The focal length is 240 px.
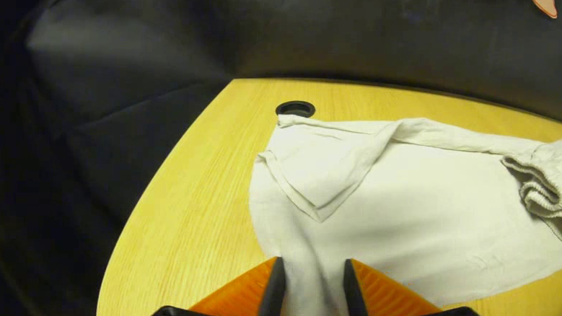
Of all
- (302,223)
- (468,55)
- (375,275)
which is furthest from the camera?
(468,55)

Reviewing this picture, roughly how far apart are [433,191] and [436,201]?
1.2cm

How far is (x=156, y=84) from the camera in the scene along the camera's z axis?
1.208ft

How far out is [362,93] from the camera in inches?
13.03

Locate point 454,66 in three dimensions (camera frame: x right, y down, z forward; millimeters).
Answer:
(285, -187, 282)

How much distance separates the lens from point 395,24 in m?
0.26

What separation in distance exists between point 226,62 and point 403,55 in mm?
294

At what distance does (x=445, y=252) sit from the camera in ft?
0.39

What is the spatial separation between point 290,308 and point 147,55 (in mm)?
454

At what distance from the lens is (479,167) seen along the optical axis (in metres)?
0.18

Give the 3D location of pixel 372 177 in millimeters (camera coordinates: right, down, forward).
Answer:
(77, 19, 183)

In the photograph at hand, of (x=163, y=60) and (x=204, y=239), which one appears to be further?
(x=163, y=60)

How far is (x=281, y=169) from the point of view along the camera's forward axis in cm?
19.9

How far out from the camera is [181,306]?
12.1 cm

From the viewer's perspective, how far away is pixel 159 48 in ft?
1.06

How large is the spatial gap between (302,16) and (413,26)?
0.17 m
